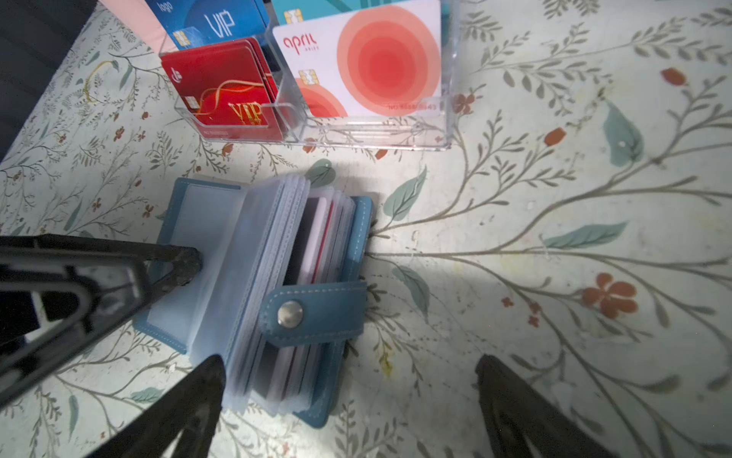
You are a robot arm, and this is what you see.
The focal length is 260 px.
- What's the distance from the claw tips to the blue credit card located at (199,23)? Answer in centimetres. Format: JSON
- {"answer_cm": 20.8}
